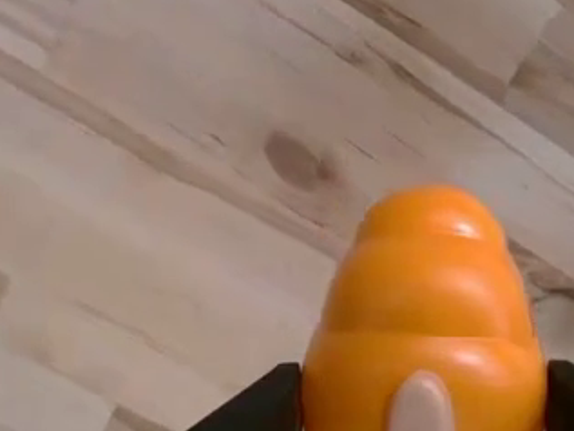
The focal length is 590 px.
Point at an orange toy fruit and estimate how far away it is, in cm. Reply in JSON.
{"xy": [426, 361], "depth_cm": 8.8}
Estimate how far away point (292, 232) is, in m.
0.264
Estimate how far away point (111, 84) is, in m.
0.241
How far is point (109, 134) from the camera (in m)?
0.248
